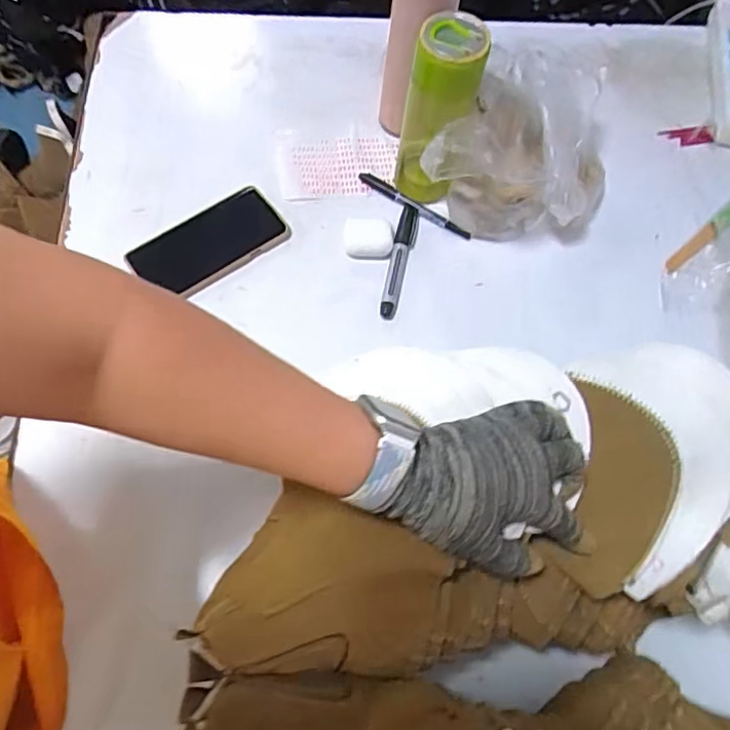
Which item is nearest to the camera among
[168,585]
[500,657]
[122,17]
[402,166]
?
[500,657]

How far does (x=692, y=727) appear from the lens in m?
0.431

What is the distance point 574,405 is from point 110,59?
0.711 meters

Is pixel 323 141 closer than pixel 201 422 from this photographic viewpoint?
No

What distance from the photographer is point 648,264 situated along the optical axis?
0.678 metres

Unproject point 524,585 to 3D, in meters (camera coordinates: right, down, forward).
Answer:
(0.117, 0.163, 0.446)

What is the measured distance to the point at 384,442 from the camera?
0.377 m

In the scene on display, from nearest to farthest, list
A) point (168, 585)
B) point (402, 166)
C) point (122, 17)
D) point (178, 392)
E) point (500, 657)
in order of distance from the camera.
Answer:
1. point (178, 392)
2. point (500, 657)
3. point (168, 585)
4. point (402, 166)
5. point (122, 17)

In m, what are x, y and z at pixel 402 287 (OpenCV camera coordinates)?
(0.040, -0.082, 0.640)

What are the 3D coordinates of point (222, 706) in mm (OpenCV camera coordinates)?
(-89, 213, 368)

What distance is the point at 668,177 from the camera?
0.738m

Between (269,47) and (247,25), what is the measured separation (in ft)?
0.192

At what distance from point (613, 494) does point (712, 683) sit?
217mm

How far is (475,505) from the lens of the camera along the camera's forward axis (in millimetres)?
394

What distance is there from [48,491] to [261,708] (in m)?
0.303

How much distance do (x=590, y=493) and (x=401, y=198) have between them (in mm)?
388

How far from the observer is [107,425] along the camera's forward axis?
305 mm

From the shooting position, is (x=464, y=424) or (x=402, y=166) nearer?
(x=464, y=424)

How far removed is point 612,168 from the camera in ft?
2.415

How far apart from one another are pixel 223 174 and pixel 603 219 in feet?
1.436

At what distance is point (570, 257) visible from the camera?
0.679 meters

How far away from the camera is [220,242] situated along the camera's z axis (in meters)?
0.642

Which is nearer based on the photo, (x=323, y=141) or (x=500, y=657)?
(x=500, y=657)
